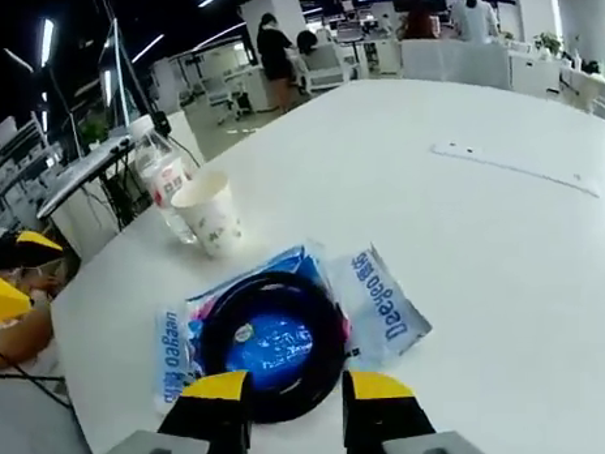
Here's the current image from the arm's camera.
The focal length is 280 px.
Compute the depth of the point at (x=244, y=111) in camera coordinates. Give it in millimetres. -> About 4260 millimetres.
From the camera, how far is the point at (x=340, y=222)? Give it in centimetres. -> 30.9 centimetres, roughly.
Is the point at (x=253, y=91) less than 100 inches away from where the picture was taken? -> No.
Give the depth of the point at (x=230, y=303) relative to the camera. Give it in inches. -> Roughly 8.1 inches from the viewpoint.
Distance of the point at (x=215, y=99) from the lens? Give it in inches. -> Somewhere near 166.6 inches.
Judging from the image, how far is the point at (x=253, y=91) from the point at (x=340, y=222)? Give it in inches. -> Roughly 170.0 inches.
